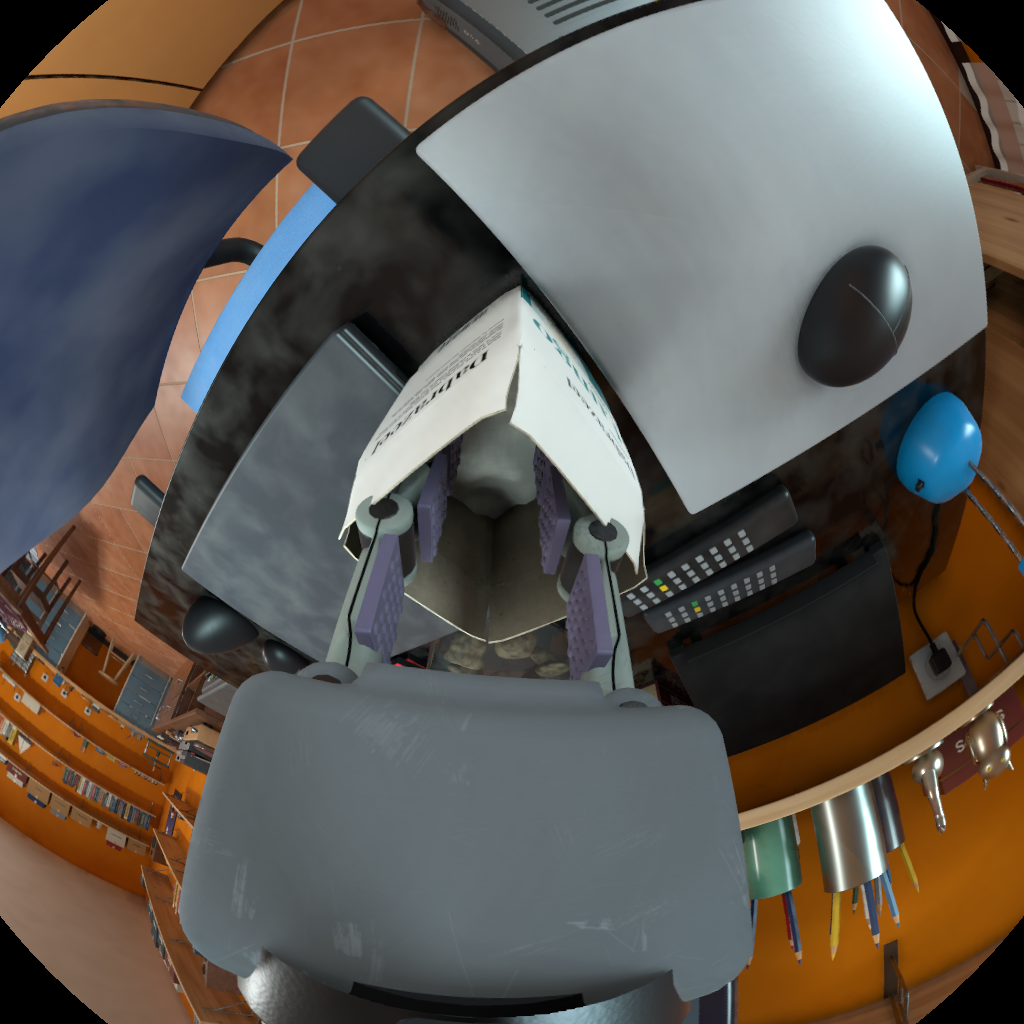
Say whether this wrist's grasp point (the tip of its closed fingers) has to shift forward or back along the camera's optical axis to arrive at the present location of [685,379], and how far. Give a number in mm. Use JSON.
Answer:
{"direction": "forward", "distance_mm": 48}

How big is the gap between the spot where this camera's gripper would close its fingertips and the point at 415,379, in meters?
0.072

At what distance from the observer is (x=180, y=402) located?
0.988 metres

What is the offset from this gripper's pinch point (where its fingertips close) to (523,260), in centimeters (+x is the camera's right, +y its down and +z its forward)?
(1.0, -9.6, 1.4)

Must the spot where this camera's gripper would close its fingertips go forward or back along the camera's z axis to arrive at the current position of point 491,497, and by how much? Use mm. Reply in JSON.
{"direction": "forward", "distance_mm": 51}

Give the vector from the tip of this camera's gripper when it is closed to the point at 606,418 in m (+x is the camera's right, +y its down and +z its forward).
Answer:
(0.043, -0.019, 0.013)

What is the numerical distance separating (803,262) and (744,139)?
7.1cm

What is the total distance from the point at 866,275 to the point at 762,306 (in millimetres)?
66

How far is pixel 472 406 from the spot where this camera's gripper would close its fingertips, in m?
0.052

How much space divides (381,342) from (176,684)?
11.261 ft

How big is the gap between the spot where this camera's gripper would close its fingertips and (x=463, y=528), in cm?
4.6

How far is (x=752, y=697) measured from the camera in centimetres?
39.7

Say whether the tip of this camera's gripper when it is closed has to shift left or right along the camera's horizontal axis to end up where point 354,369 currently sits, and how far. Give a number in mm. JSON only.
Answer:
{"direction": "left", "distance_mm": 82}

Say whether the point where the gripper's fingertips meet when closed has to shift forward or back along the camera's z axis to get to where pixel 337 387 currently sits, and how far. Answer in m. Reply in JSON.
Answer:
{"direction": "forward", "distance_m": 0.063}

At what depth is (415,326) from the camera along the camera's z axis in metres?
0.206

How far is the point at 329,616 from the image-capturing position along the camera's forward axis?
0.354 m

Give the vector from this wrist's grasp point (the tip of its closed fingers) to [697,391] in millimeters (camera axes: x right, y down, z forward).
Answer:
(106, -48, 52)

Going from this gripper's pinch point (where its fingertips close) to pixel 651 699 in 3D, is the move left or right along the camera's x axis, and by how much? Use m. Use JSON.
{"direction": "right", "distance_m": 0.031}

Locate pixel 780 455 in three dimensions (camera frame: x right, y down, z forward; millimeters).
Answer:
(175, -37, 214)

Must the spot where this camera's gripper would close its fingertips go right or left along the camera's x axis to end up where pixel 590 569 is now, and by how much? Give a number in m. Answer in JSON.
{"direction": "right", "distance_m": 0.023}
